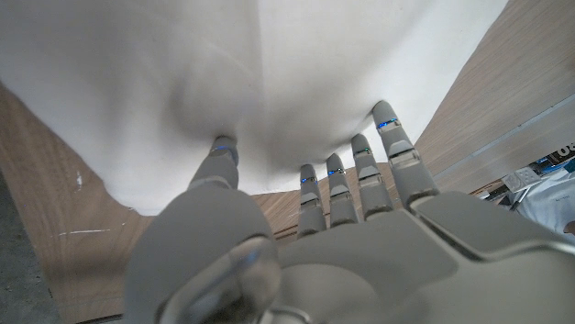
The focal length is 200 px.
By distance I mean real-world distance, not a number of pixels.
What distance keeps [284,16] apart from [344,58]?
0.04m

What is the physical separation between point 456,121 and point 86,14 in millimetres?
296

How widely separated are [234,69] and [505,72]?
0.23 m

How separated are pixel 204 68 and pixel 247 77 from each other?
22 millimetres

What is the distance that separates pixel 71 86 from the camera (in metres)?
0.10

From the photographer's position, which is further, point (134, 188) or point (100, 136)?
point (134, 188)

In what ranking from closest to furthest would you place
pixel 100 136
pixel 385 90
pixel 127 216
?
pixel 100 136 → pixel 385 90 → pixel 127 216

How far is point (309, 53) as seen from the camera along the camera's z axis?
11.2 centimetres

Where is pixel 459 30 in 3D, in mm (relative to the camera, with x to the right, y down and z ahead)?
(108, -75, 131)

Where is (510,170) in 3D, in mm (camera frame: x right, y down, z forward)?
(477, 17, 436)

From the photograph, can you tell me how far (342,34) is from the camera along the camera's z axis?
0.11 meters

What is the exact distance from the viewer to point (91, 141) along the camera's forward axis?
118 millimetres

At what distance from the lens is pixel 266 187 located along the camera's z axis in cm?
19.3

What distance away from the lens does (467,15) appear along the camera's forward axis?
0.12 m

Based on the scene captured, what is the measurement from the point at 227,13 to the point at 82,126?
0.317 ft

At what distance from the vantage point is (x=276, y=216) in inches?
11.54

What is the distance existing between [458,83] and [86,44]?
0.25 m

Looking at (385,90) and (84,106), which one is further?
(385,90)

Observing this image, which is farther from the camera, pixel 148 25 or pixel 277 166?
pixel 277 166

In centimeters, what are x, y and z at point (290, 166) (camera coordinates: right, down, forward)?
(0.2, 0.4, 17.4)

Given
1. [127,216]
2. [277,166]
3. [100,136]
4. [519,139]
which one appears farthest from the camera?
[519,139]

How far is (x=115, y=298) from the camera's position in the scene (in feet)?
1.30

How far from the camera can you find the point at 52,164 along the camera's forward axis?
0.13 meters
